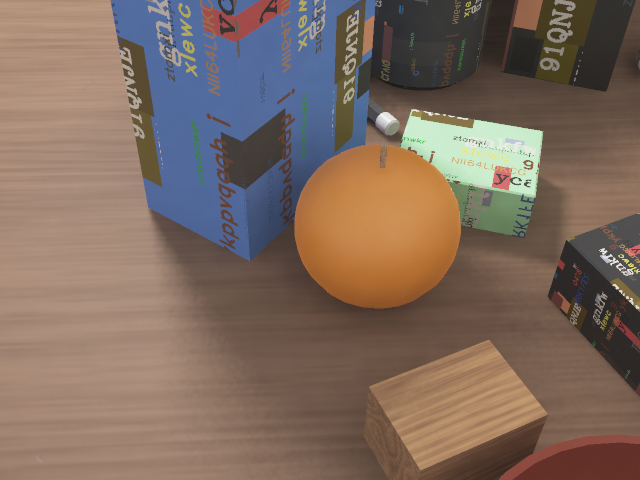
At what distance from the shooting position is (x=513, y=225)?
367 mm

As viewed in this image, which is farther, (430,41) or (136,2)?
(430,41)

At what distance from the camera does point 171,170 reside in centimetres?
35.1

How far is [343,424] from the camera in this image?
296mm

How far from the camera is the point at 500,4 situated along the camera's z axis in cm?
54.0

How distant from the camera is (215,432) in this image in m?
0.293

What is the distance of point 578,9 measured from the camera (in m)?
0.436

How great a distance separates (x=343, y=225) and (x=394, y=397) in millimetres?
69

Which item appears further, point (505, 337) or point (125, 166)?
point (125, 166)

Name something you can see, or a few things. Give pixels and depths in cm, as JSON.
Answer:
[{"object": "block", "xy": [453, 418], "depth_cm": 26.2}]

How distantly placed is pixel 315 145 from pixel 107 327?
0.408ft

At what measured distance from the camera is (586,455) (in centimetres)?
25.2

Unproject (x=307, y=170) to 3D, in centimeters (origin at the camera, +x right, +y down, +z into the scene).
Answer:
(-0.6, -3.3, 36.7)

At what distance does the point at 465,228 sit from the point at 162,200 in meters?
0.146

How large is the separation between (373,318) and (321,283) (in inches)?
1.24

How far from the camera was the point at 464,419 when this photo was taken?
0.262 metres

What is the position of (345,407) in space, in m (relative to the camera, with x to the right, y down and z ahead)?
(0.010, 0.065, 0.302)

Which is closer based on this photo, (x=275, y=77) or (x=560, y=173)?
(x=275, y=77)
